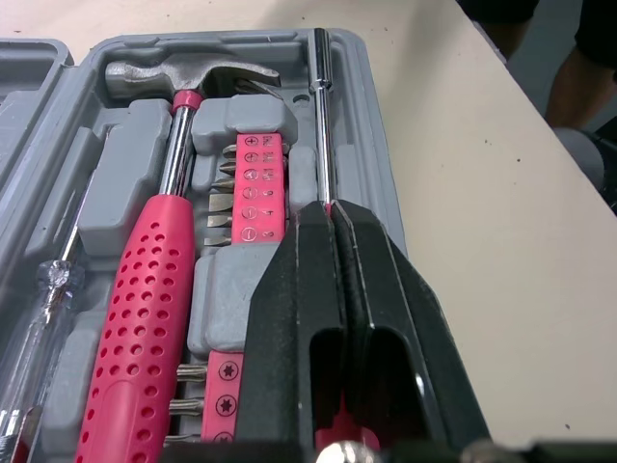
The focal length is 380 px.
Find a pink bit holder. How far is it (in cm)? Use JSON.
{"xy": [248, 184], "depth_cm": 11.5}
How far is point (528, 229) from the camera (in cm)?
13.1
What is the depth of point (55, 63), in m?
0.161
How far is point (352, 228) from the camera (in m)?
0.078
